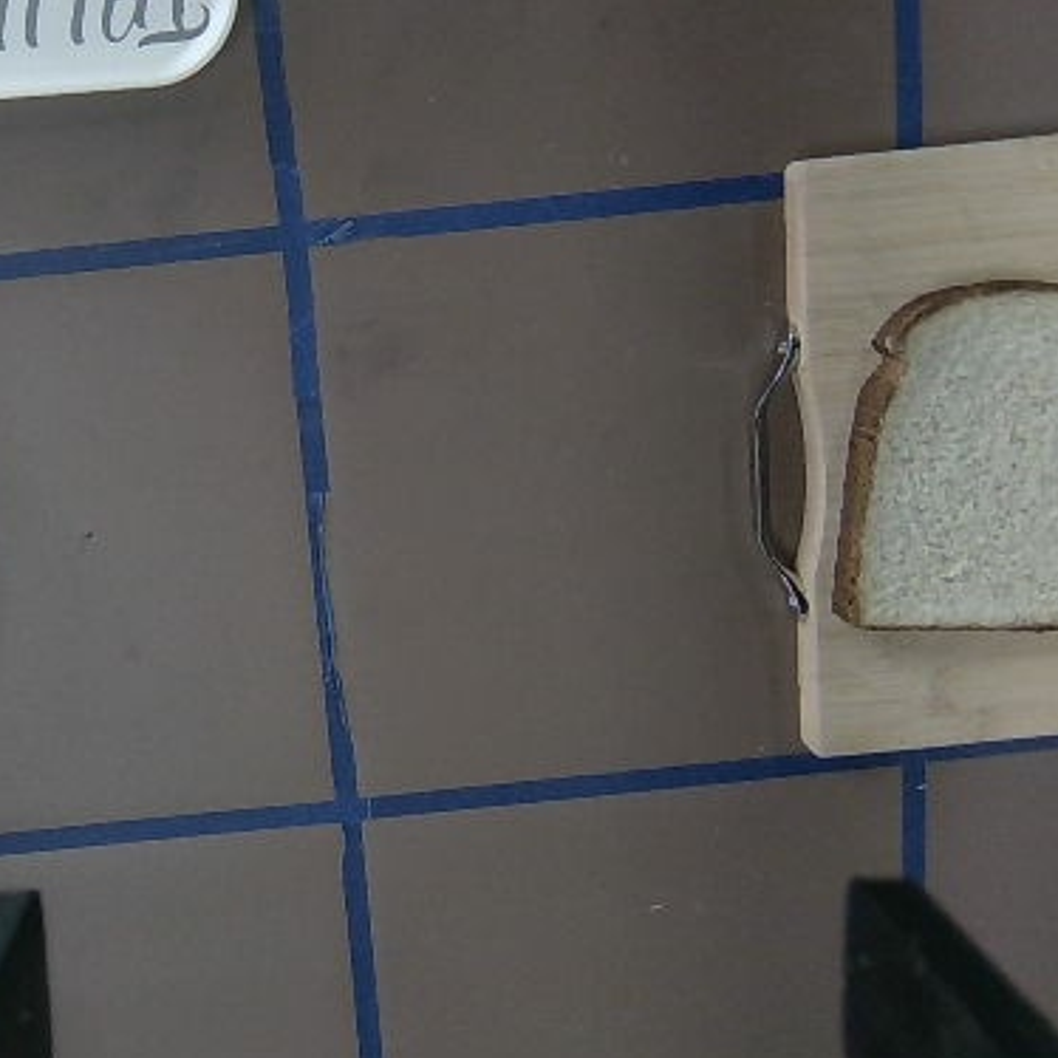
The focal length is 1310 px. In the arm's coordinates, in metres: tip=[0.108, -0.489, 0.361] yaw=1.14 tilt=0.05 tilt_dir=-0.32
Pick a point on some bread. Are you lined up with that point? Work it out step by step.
Bread: at (997, 411)
Where the gripper would land: (367, 462)
Gap right in the image ≈ 0.238 m
Gap up in the image ≈ 0.019 m
Image right, in the arm's axes = (cos(yaw), sin(yaw)) = (cos(1.14), sin(1.14)) = (0.418, 0.909)
Image up, in the arm's axes = (-sin(yaw), cos(yaw)) = (-0.909, 0.418)
Move = gap right × image right + gap up × image up = 0.238 × (0.418, 0.909) + 0.019 × (-0.909, 0.418) = (0.082, 0.224) m
New position = tip + move = (0.108, -0.489) + (0.082, 0.224) = (0.190, -0.265) m
Distance to move = √(0.082² + 0.224²) = 0.239 m
Lined up (within 0.02 m)? 0.239 ≥ 0.02, so no
